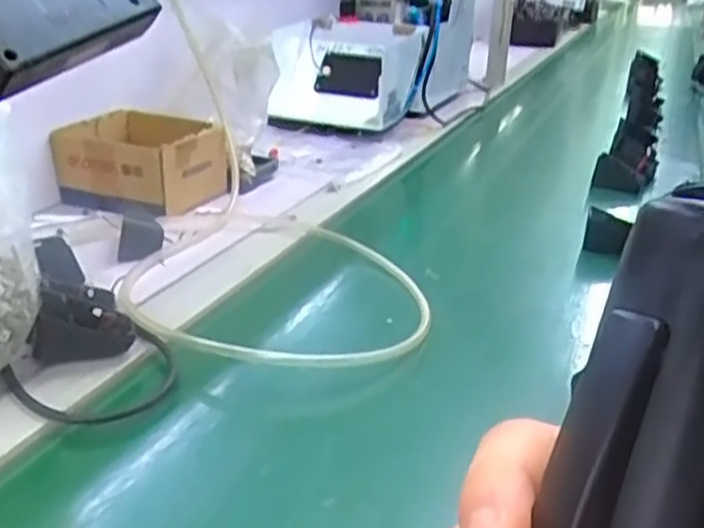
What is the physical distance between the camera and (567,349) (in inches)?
23.44

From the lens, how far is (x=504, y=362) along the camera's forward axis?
1.934 ft

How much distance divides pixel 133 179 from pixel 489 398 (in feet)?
1.452

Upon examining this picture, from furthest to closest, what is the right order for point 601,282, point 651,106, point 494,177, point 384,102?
point 651,106 → point 494,177 → point 384,102 → point 601,282

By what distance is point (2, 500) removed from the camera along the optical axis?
408mm

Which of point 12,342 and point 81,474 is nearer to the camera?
point 81,474

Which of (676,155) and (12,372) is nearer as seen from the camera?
(12,372)

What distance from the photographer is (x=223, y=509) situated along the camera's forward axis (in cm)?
41.1

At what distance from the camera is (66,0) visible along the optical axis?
1.247 ft

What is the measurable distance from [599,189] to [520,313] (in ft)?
1.292

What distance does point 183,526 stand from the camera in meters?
0.398

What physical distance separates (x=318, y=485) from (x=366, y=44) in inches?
34.84

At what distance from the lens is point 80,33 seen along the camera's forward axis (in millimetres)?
384

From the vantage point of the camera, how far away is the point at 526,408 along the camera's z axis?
0.556 m

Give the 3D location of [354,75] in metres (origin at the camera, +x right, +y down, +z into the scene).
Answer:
(0.005, -0.296, 1.161)

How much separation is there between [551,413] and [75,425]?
338mm

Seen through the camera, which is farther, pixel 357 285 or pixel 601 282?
pixel 601 282

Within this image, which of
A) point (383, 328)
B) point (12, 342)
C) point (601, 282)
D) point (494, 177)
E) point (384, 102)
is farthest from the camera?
point (494, 177)

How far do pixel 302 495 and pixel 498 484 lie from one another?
0.945ft

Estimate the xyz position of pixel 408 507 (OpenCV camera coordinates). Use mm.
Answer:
(33, 142, 428)

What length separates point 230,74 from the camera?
35.42 inches

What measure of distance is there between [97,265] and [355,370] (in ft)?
0.946

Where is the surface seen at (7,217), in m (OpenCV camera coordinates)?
(-0.211, -0.029, 0.459)
